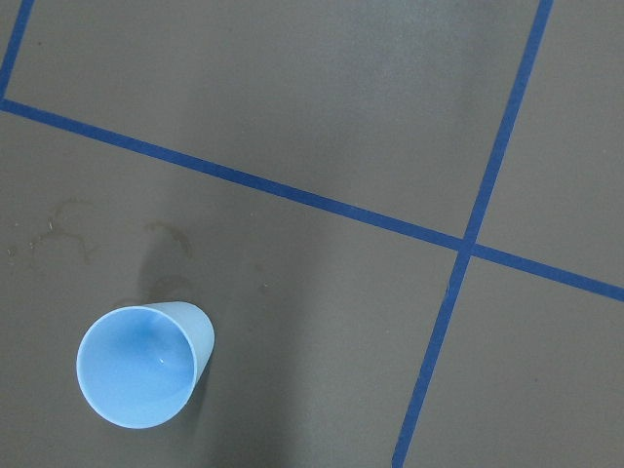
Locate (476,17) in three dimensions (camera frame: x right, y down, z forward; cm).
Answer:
(12.8, -16.8, 35.0)

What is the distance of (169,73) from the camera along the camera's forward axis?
36.1cm

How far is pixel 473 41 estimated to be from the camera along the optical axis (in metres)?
0.351

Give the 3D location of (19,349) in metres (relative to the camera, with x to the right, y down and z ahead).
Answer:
(-0.241, 0.097, 0.369)

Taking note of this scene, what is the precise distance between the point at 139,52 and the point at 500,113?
0.954 ft

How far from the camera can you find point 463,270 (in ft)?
1.160

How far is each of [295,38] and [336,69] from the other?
0.041 metres

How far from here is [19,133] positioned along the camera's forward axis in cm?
36.7

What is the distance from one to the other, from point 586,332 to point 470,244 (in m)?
0.114

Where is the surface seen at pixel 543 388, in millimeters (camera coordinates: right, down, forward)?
(182, 123, 352)

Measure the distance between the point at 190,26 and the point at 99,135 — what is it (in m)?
0.114

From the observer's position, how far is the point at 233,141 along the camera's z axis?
36.0cm

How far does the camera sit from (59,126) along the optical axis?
365 millimetres

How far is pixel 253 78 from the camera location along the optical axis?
0.358 m

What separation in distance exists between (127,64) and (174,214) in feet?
0.414

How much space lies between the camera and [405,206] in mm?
355

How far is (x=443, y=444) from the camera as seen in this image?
35.6 centimetres

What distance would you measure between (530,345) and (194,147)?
0.309 m
